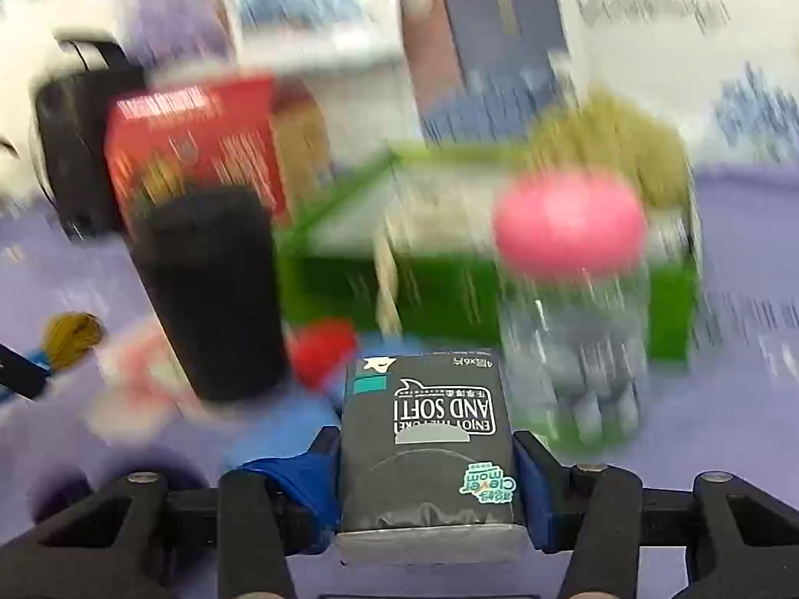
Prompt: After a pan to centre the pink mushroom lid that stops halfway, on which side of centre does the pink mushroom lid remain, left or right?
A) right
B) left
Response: A)

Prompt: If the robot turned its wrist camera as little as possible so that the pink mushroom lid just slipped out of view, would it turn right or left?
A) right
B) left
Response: B)

